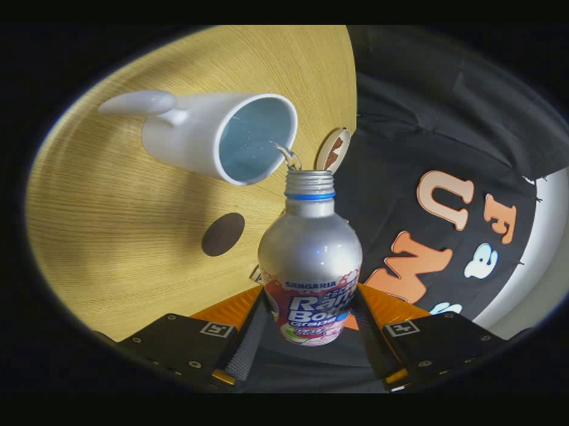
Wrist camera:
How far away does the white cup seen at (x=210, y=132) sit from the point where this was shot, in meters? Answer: roughly 0.093 m
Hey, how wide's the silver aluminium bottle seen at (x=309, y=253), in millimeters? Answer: roughly 59 mm
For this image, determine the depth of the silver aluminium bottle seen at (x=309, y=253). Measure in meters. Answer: roughly 0.095 m
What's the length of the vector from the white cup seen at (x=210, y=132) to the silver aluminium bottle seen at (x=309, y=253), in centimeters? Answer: roughly 9.6 cm
